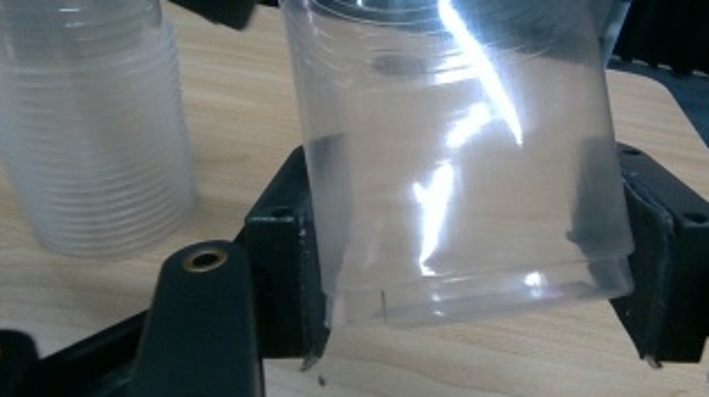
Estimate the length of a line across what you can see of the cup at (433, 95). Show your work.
Actual size: about 4.7 cm
Edges: (300, 116), (602, 70)
Size in pixels = sqrt((602 - 300)^2 + (116 - 70)^2) = 305 px
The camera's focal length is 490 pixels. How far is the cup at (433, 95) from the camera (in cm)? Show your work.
Distance from the camera = focal length * actual size / size in pixels = 490 * 4.7 / 305 = 7.6 cm
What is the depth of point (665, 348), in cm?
7.6
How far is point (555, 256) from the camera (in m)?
0.069
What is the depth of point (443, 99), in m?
0.070
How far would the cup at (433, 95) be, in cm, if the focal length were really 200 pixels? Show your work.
Distance from the camera = focal length * actual size / size in pixels = 200 * 4.7 / 305 = 3.1 cm
